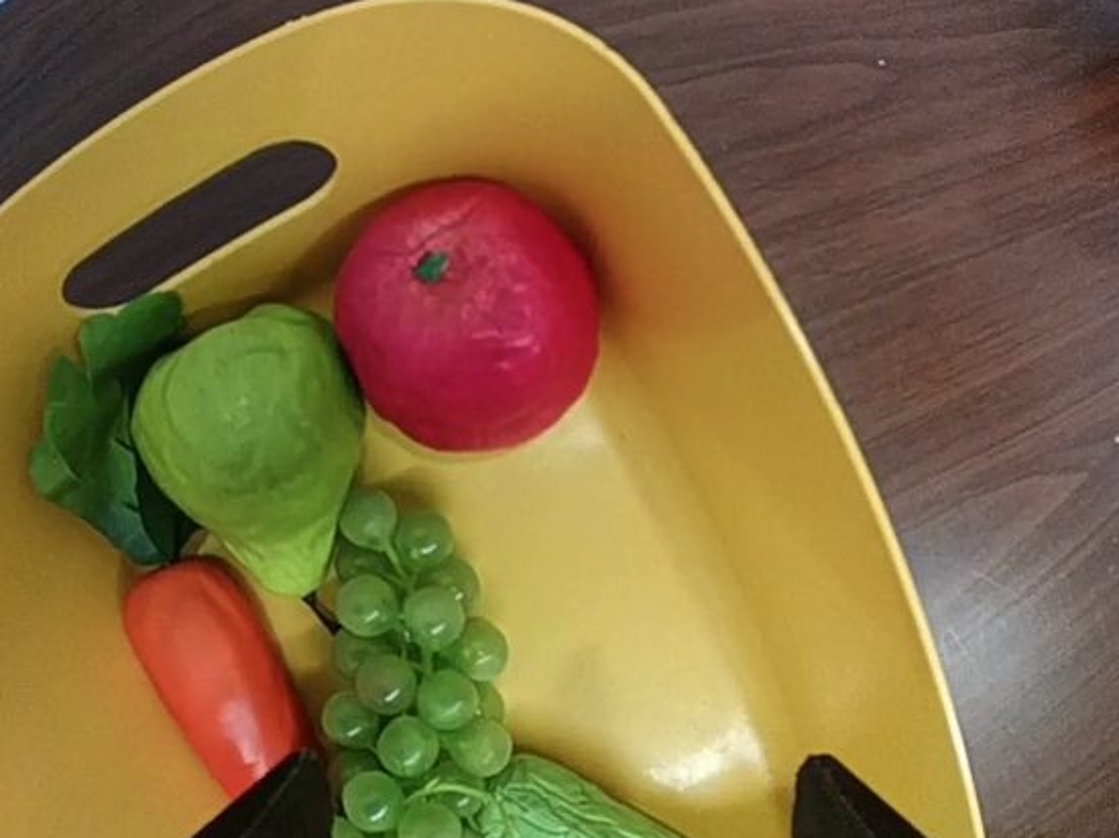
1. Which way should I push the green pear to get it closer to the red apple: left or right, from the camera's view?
Right
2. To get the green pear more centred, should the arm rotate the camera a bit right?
No
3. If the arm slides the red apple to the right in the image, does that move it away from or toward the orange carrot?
Away from
